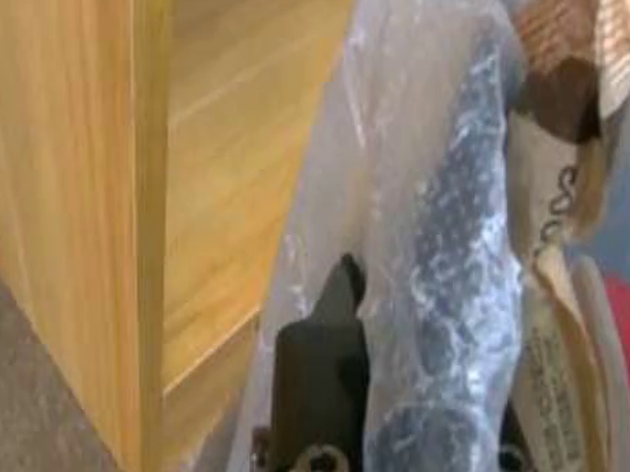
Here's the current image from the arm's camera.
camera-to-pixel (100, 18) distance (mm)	224
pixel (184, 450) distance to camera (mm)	410
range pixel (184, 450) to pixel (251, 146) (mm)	153
